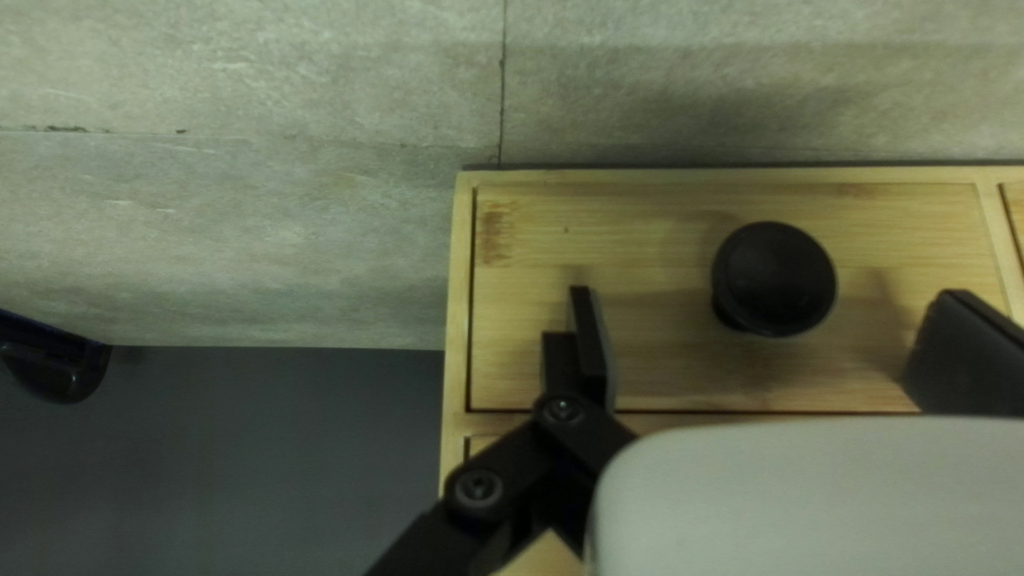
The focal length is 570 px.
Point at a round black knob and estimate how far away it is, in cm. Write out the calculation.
Position in the image: (775, 278)
Edges: (711, 279), (836, 279)
Size in the image = 836 − 711 = 125 px
True size ≈ 3.2 cm
Distance from the camera = focal length × true size / size in the image = 570 × 3.2 / 125 = 14.6 cm
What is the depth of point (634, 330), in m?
0.166
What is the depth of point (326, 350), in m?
0.482
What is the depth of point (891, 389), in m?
0.159
